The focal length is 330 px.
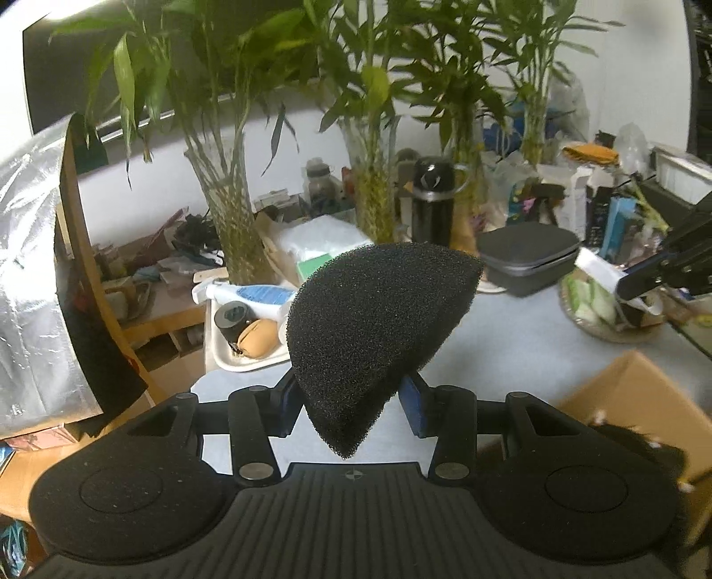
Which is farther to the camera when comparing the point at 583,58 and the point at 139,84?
the point at 583,58

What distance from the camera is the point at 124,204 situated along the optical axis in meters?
0.870

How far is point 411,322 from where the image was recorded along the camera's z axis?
13.6 cm

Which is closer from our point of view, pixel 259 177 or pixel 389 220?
pixel 389 220

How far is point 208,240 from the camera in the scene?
76.4cm

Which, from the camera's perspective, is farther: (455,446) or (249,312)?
(249,312)

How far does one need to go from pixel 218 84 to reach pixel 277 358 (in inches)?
16.32

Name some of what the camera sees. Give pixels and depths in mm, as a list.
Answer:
- black sponge (378, 329): 133 mm

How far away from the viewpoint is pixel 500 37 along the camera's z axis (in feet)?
1.912

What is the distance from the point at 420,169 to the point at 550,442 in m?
0.425

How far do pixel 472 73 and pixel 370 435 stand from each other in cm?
63.3

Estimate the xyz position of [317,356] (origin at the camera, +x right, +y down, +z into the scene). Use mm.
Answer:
(-14, 23, 125)

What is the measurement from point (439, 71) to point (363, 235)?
0.342 meters

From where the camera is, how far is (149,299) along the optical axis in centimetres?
77.9

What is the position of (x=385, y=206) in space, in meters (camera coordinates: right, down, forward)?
(0.059, -0.162, 0.579)

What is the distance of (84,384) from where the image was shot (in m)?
0.358

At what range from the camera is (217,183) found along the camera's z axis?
47.7cm

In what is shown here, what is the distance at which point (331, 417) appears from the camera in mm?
107
